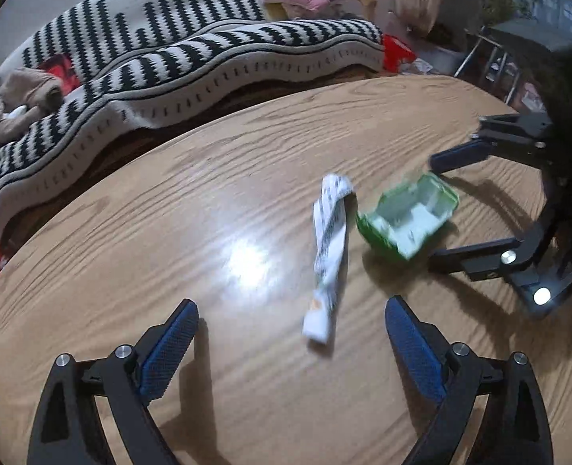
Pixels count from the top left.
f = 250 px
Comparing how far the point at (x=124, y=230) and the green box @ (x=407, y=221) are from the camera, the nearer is the green box @ (x=407, y=221).
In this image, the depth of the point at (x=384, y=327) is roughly 11 cm.
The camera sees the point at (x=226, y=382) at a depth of 10 cm.
